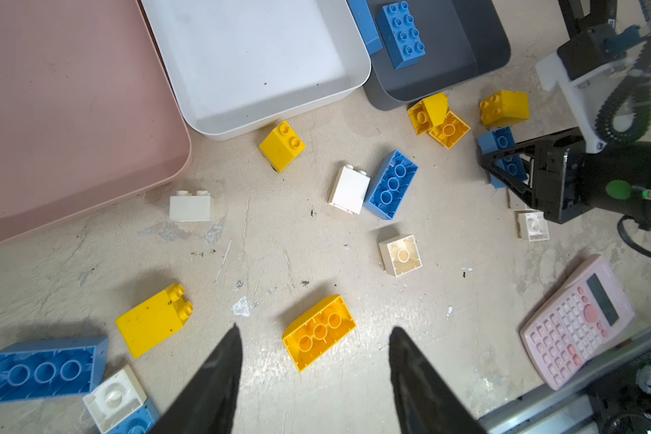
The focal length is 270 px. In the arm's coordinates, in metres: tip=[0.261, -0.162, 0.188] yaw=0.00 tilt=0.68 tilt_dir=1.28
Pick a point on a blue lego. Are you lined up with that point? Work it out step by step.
Blue lego: at (42, 369)
Spot straight below the gripper: (271, 274)
Gap right in the picture ~ -0.169 m
Gap up in the picture ~ -0.057 m
Picture right, in the arm's axes = (cos(yaw), sin(yaw)) = (cos(0.00), sin(0.00)) = (1.000, 0.000)
Picture up, in the arm's axes = (-sin(yaw), cos(yaw)) = (0.000, 1.000)
Move = gap right * picture right + gap up * picture up = -0.169 * (1.000, 0.000) + (-0.057) * (0.000, 1.000) = (-0.169, -0.057) m
New position = tip + move = (0.261, -0.162) + (-0.169, -0.057) = (0.092, -0.219) m
Length of the move = sqrt((-0.169)**2 + (-0.057)**2) = 0.178 m
Lined up (within 0.02 m)? 0.178 >= 0.02, so no
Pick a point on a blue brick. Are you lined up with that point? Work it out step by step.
Blue brick: at (395, 22)
Spot straight below the gripper: (271, 274)
Gap right in the picture ~ 0.130 m
Gap up in the picture ~ 0.254 m
Picture right, in the arm's axes = (cos(yaw), sin(yaw)) = (cos(0.00), sin(0.00)) = (1.000, 0.000)
Picture up, in the arm's axes = (-sin(yaw), cos(yaw)) = (0.000, 1.000)
Move = gap right * picture right + gap up * picture up = 0.130 * (1.000, 0.000) + 0.254 * (0.000, 1.000) = (0.130, 0.254) m
New position = tip + move = (0.261, -0.162) + (0.130, 0.254) = (0.391, 0.092) m
Length of the move = sqrt(0.130**2 + 0.254**2) = 0.285 m
Lined up (within 0.02 m)? 0.285 >= 0.02, so no
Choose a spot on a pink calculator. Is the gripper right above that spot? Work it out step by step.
Pink calculator: at (586, 314)
Spot straight below the gripper: (271, 274)
Gap right in the picture ~ 0.376 m
Gap up in the picture ~ -0.055 m
Picture right, in the arm's axes = (cos(yaw), sin(yaw)) = (cos(0.00), sin(0.00)) = (1.000, 0.000)
Picture up, in the arm's axes = (-sin(yaw), cos(yaw)) = (0.000, 1.000)
Move = gap right * picture right + gap up * picture up = 0.376 * (1.000, 0.000) + (-0.055) * (0.000, 1.000) = (0.376, -0.055) m
New position = tip + move = (0.261, -0.162) + (0.376, -0.055) = (0.637, -0.217) m
Length of the move = sqrt(0.376**2 + (-0.055)**2) = 0.380 m
Lined up (within 0.02 m)? 0.380 >= 0.02, so no
